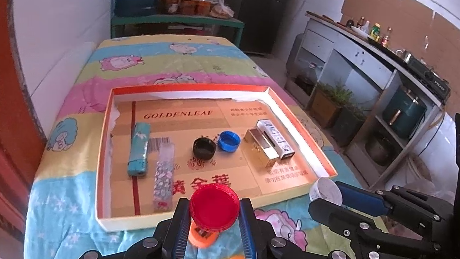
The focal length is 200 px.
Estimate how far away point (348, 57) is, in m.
1.025
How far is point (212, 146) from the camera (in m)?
0.270
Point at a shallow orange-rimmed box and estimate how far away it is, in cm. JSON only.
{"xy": [187, 88], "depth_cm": 33.9}
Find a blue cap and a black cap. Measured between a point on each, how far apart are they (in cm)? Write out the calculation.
Blue cap: at (229, 141), depth ≈ 28.9 cm
Black cap: at (204, 147), depth ≈ 27.1 cm
Gap across the image ≈ 3.5 cm
Depth gap = 28.9 - 27.1 = 1.8 cm
Total distance = √(gap across the image² + depth gap²) = √(3.5² + 1.8²) = 3.9 cm
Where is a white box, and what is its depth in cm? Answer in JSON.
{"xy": [275, 139], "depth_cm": 30.3}
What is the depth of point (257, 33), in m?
2.041
